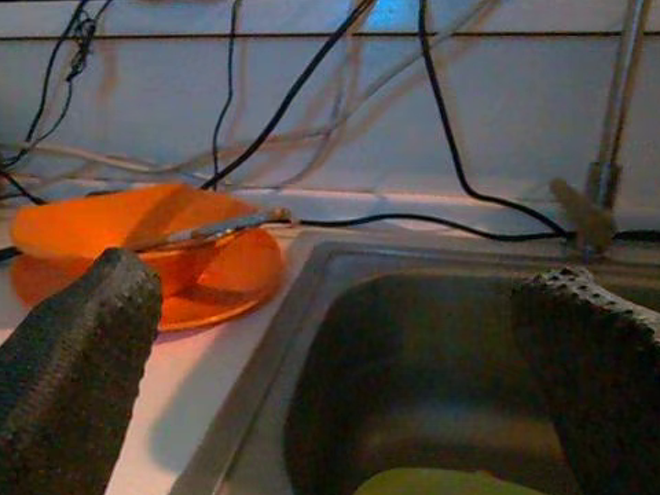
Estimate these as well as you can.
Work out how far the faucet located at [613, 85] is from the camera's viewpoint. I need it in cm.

~48.9 cm.

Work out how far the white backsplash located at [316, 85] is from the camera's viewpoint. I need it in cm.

~56.4 cm.

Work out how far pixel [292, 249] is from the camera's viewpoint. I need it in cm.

~55.7 cm.

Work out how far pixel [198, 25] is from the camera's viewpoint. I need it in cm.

~55.5 cm.

